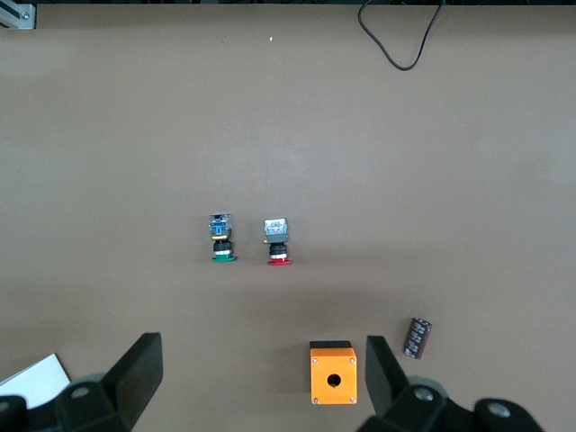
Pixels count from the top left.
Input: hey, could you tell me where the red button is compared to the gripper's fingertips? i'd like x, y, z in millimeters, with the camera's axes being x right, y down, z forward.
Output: (-8, -20, 409)
